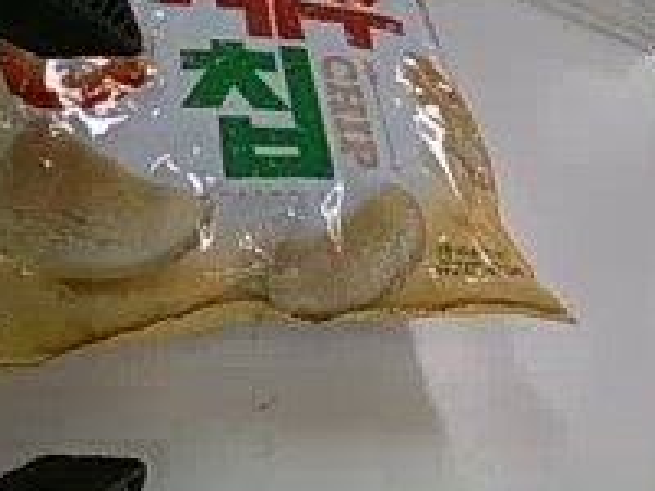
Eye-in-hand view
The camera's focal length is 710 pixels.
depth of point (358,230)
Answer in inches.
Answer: Depth: 8.0 in.
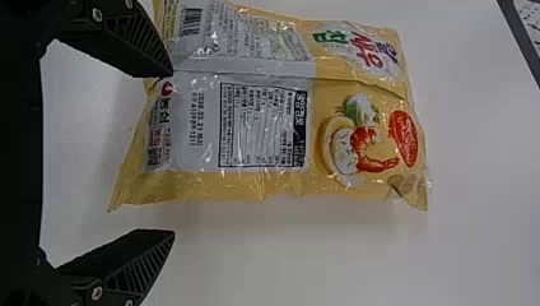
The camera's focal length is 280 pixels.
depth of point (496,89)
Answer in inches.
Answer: Depth: 14.1 in.
